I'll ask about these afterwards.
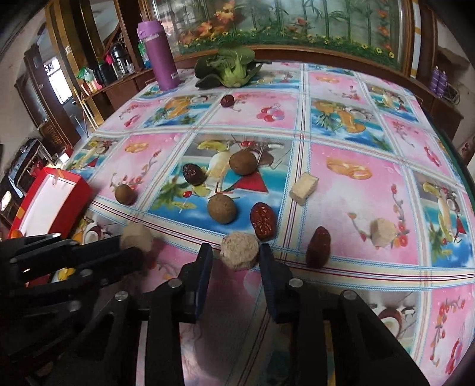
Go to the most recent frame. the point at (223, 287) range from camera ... 11.7 centimeters
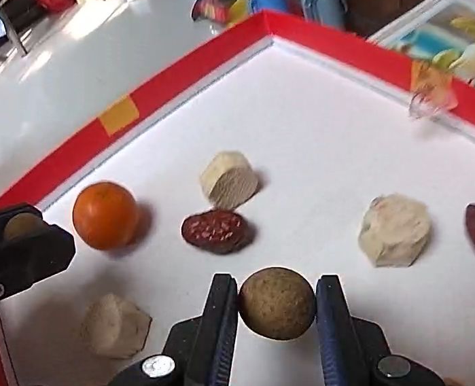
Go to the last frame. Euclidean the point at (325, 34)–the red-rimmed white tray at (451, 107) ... 9.5 centimeters
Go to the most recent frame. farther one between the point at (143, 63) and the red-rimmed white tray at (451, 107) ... The point at (143, 63)
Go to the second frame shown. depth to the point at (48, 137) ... 191.1 centimeters
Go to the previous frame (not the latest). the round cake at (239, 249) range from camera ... 11.4 centimeters
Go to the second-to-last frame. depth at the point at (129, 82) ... 101.7 centimeters
